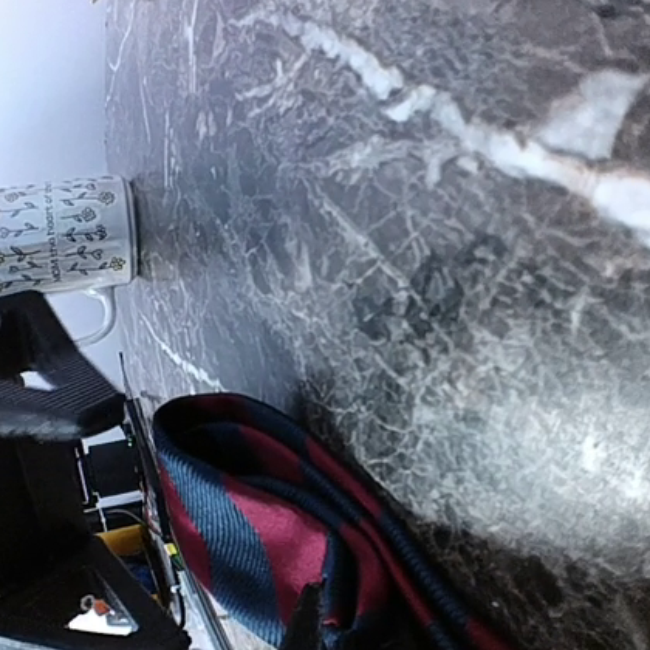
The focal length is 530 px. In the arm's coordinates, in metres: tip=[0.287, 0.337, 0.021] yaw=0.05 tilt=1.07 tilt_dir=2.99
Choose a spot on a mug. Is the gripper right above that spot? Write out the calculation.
Mug: at (51, 237)
Spot straight below the gripper: (396, 583)
Error right in the picture ≈ -0.316 m
Error up in the picture ≈ 0.055 m
Picture right, in the arm's axes = (cos(yaw), sin(yaw)) = (cos(0.05), sin(0.05)) = (0.999, 0.050)
Picture up, in the arm's axes = (-sin(yaw), cos(yaw)) = (-0.050, 0.999)
Move = error right × picture right + error up × picture up = -0.316 × (0.999, 0.050) + 0.055 × (-0.050, 0.999) = (-0.318, 0.039) m
Goal = tip + move = (0.287, 0.337) + (-0.318, 0.039) = (-0.031, 0.376) m
Length of the move = √((-0.318)² + 0.039²) = 0.320 m
Lined up (within 0.02 m)? 0.320 ≥ 0.02, so no
